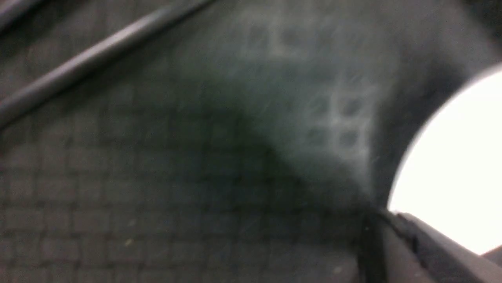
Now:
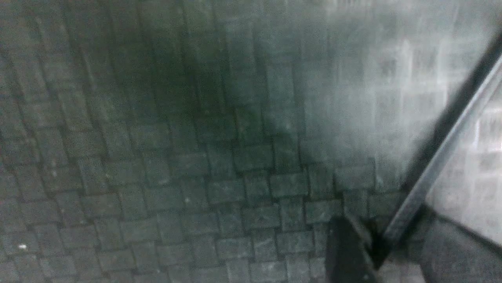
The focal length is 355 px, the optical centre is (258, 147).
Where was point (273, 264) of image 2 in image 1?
out of view
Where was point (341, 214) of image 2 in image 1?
on the gripper
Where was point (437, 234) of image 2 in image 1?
on the gripper
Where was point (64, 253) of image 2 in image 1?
out of view
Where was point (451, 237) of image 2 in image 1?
on the gripper
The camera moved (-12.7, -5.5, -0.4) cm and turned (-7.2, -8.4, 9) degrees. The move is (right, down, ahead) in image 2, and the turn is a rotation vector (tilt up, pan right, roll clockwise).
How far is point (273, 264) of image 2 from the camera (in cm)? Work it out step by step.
Same point in image 1: out of view, so can't triangulate
Depth by eye ≈ 12.5 cm
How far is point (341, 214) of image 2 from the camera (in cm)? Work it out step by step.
Same point in image 1: it moves with the camera, so can't triangulate
Depth by eye ≈ 11.9 cm
